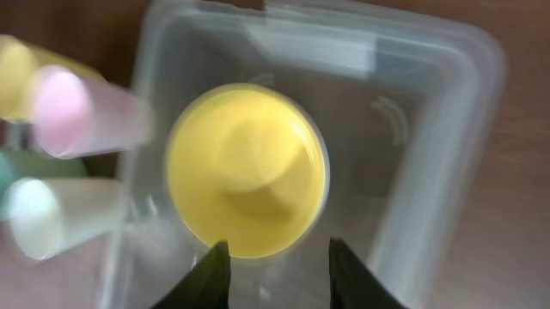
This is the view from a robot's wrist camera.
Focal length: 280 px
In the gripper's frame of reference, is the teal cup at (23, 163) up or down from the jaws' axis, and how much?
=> The gripper should go 5.6 cm down.
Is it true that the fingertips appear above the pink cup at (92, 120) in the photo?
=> No.
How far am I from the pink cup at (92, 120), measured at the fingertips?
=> I estimate 21.7 cm.
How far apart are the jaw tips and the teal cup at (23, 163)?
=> About 31.8 cm from the teal cup at (23, 163).
